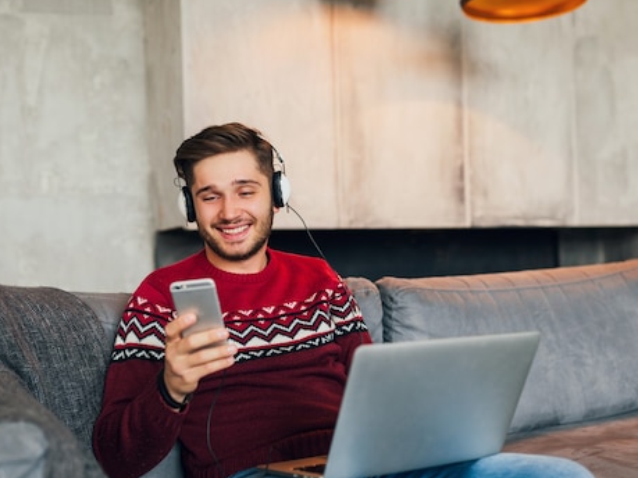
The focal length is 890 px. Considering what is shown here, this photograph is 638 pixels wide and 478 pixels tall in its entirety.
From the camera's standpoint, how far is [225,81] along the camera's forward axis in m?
3.10

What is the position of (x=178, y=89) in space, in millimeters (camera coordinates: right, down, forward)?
(-480, -510, 3052)

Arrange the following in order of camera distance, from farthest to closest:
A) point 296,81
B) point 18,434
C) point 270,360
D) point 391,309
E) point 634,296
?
point 296,81 > point 634,296 > point 391,309 > point 270,360 > point 18,434

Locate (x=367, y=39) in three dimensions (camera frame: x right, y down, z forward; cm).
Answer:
(18, -74, 335)

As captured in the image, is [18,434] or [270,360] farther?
[270,360]

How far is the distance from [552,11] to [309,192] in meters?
1.04

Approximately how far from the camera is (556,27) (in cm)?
376

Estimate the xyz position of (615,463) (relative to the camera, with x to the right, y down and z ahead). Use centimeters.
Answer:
(65, 50, 198)

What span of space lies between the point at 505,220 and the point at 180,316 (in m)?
2.50

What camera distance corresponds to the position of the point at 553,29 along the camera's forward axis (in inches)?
148

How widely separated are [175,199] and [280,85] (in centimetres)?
56

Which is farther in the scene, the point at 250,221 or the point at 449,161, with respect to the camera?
the point at 449,161

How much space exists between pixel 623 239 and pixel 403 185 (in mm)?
1390

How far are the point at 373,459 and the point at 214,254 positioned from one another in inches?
25.6

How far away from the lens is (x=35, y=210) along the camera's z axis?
319 cm

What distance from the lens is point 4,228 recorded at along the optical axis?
315cm

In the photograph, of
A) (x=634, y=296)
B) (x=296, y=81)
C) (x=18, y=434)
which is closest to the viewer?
(x=18, y=434)

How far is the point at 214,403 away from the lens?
1.70 m

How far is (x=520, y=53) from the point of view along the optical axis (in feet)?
12.1

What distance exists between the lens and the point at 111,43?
3.32 m

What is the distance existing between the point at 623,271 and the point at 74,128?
1.96 metres

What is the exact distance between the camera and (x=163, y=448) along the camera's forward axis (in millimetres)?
1565

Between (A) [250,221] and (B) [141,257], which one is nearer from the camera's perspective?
(A) [250,221]
